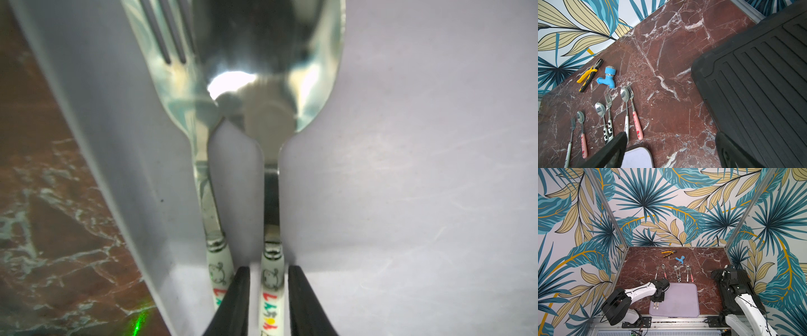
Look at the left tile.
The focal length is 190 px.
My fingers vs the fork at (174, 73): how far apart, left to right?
left: 2.9 centimeters
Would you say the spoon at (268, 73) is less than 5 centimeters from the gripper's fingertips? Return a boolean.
false
